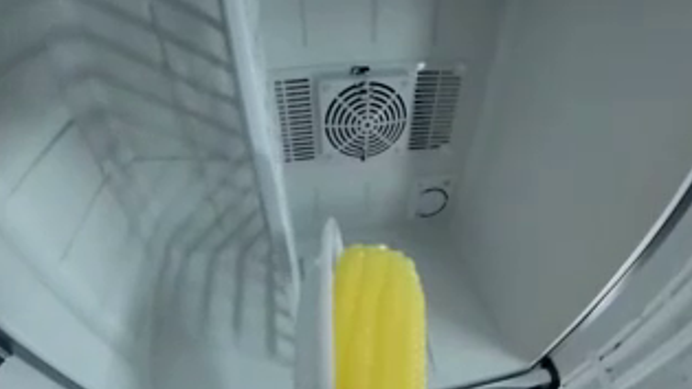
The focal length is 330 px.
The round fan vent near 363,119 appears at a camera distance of 30.8 centimeters.
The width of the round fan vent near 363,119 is 8.2 centimeters.
